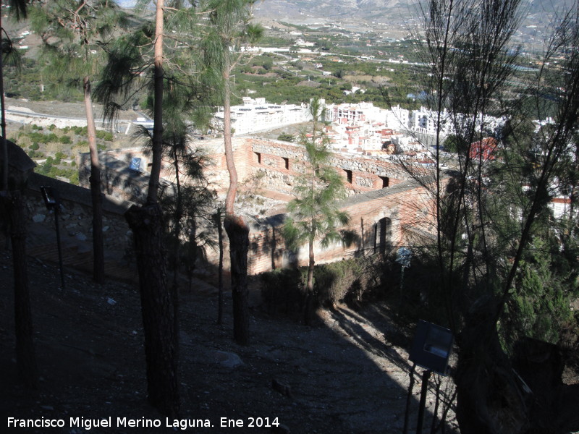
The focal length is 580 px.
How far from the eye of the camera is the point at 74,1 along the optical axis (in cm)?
856

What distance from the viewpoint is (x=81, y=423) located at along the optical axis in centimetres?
457

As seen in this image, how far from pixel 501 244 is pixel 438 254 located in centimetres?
57

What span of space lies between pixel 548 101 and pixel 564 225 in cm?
138

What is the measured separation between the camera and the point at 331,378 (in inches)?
316

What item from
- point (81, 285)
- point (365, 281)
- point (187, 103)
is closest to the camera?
point (187, 103)

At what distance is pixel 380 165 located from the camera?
53.4 feet

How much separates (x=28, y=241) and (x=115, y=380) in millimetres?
5587

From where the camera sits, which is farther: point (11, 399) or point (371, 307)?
point (371, 307)

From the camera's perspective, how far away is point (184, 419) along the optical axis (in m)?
5.34

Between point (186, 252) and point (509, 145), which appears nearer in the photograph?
point (509, 145)

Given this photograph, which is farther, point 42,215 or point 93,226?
point 42,215

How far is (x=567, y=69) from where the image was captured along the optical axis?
4.40 metres

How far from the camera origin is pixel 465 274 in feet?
17.2

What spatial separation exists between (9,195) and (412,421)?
5.27 metres

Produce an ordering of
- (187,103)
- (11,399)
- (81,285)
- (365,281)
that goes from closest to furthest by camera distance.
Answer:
(11,399)
(187,103)
(81,285)
(365,281)

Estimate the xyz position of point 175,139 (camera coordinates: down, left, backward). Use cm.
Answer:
(-113, 167, -844)

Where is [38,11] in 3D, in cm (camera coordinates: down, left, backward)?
(-294, 358, -825)

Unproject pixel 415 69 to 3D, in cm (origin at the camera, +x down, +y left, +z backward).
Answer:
(-126, -108, -493)

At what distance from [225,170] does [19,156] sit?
9448mm

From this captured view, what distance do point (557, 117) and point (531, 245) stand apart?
2168 mm

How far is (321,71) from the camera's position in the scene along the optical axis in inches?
2753

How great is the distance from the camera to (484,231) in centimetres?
529
